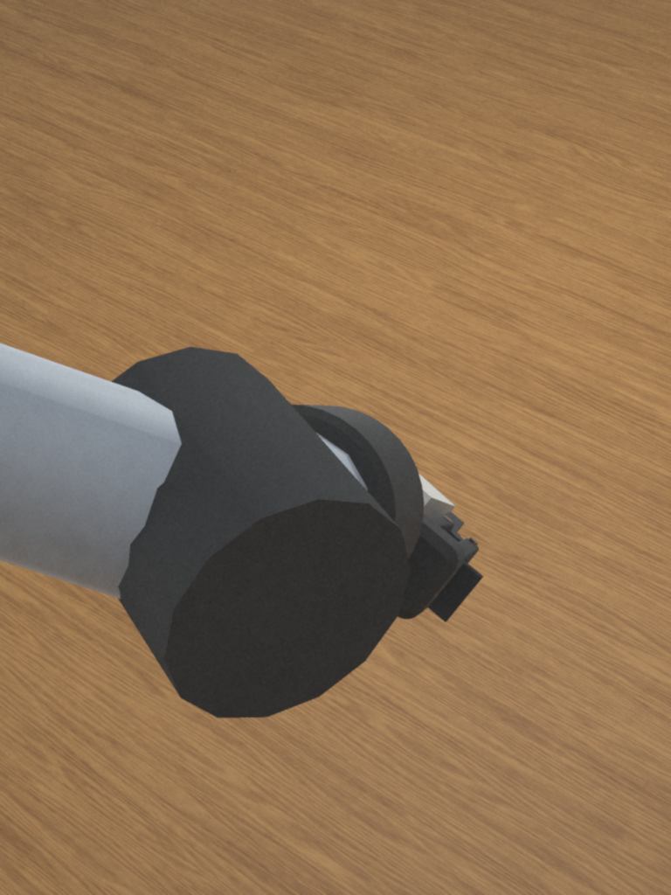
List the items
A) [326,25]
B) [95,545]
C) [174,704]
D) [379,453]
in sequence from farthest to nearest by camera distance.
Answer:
[326,25], [174,704], [379,453], [95,545]

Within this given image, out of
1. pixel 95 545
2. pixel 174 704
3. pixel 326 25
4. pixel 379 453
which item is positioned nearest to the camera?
pixel 95 545

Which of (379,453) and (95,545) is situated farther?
(379,453)

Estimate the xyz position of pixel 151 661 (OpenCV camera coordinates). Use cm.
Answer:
(-23.7, 27.6, 204.4)

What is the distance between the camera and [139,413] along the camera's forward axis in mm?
446

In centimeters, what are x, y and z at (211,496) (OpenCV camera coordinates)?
(-3.3, 1.3, 42.6)

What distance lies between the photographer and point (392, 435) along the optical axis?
0.586 meters

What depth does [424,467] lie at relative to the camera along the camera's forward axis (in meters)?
2.378

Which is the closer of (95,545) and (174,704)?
(95,545)

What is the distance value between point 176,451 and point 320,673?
0.078 metres

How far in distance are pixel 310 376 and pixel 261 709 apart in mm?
2119

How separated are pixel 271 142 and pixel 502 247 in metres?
0.607

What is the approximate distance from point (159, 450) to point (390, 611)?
8.3 centimetres

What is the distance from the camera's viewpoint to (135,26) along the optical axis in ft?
12.193

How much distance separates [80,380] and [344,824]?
4.799ft

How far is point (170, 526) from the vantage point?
1.403 feet

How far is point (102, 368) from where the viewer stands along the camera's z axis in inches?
101.51

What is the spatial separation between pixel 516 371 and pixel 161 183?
0.903 m

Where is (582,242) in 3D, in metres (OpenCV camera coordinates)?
(0.456, -0.379, 2.926)

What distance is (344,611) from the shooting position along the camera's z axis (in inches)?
17.75

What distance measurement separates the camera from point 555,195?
3072mm

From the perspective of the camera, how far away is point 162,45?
3632 mm

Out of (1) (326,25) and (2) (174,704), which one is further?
(1) (326,25)
